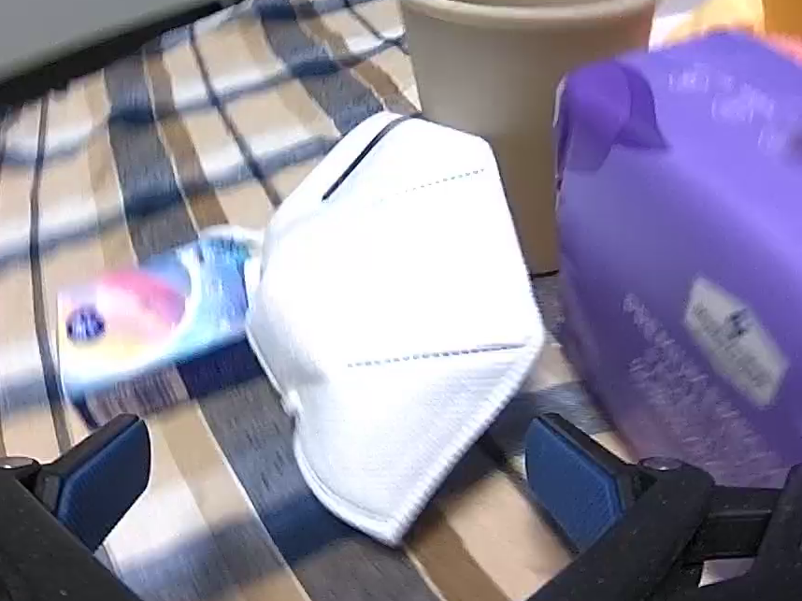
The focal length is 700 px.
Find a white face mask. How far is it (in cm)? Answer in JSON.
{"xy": [396, 329], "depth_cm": 17.0}
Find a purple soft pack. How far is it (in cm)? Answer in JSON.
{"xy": [786, 282], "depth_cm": 9.8}
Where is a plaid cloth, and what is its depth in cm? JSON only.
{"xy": [199, 131], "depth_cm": 36.0}
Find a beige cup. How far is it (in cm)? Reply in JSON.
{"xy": [506, 13], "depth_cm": 17.3}
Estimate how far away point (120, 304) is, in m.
0.22
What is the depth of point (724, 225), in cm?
11.1
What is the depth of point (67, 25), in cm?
110.6
